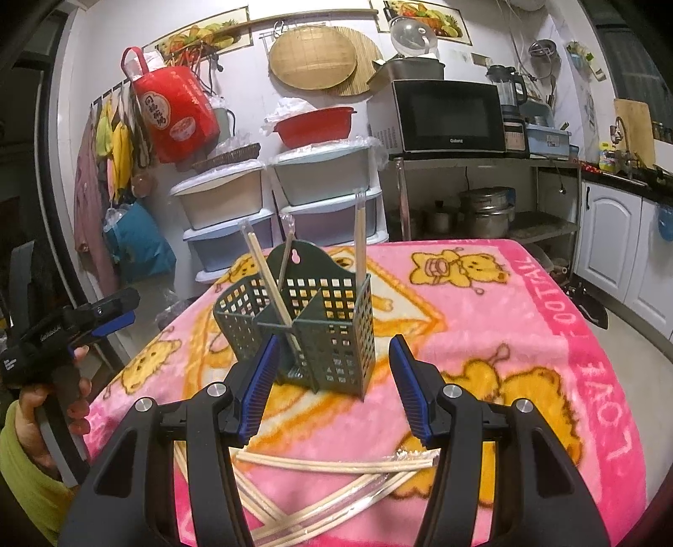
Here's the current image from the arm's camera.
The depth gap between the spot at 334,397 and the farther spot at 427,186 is 88.4 centimetres.
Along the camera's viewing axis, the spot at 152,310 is 114.4 centimetres out.
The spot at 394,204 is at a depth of 116.7 centimetres.
